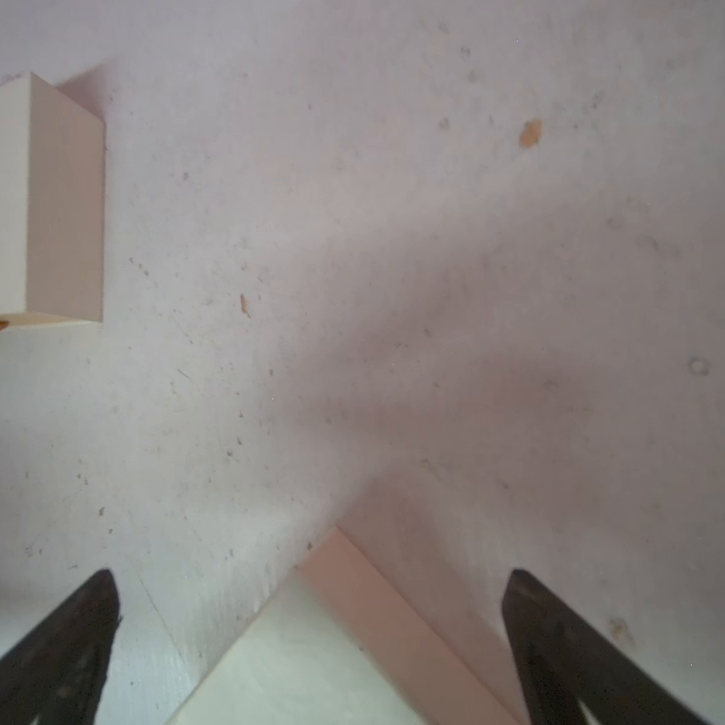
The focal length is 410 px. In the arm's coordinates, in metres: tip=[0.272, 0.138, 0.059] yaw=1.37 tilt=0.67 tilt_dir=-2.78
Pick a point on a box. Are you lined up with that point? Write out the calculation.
Box: pixel (5, 162)
Going straight down, the gripper lands at: (368, 530)
Offset right in the picture: about -0.146 m
Offset up in the picture: about 0.134 m
Picture right, in the arm's axes = (cos(yaw), sin(yaw)) = (cos(1.37), sin(1.37)) = (0.199, 0.980)
Picture up, in the arm's axes = (-sin(yaw), cos(yaw)) = (-0.980, 0.199)
Move = offset right * picture right + offset up * picture up = -0.146 * (0.199, 0.980) + 0.134 * (-0.980, 0.199) = (-0.160, -0.116) m
New position = tip + move = (0.272, 0.138) + (-0.160, -0.116) = (0.112, 0.022) m
Length of the move = sqrt((-0.160)^2 + (-0.116)^2) = 0.198 m
Lined up (within 0.02 m)? 0.198 >= 0.02, so no
